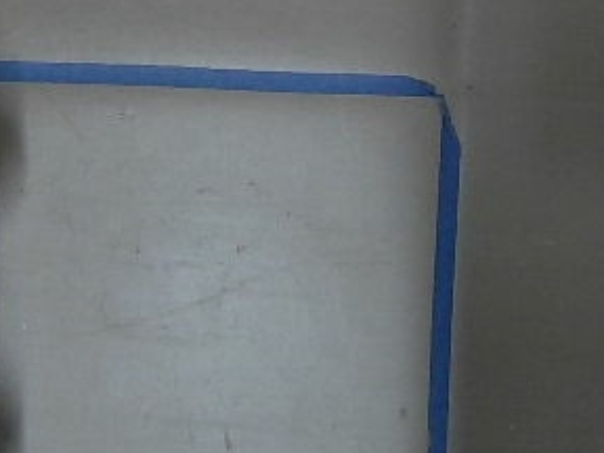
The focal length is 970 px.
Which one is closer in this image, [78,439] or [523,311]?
[523,311]

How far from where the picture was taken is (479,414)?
0.489m

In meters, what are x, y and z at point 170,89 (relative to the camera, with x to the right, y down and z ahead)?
(-0.063, -0.067, 0.479)

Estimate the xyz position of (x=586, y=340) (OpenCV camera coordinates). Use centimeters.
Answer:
(14.0, 5.7, 47.6)

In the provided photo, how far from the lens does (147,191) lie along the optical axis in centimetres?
49.0

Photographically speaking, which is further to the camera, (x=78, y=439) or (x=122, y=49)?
(x=78, y=439)

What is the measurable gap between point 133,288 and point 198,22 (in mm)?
135

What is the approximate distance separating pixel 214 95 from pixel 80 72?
0.215 ft

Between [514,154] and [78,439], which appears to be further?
[78,439]

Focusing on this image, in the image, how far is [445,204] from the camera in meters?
0.472

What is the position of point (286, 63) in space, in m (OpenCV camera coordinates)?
(-0.008, -0.078, 0.470)

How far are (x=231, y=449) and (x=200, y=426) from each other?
20mm

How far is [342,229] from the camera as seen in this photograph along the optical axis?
48.1 cm

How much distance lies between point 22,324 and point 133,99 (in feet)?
0.412

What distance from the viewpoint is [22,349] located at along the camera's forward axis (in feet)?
1.684

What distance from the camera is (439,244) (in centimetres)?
47.6

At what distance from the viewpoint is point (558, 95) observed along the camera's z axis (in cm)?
45.6

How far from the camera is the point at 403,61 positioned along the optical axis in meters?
0.462

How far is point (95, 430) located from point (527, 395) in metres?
0.216

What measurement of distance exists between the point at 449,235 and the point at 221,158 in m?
0.118

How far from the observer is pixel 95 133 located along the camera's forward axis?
1.601 ft
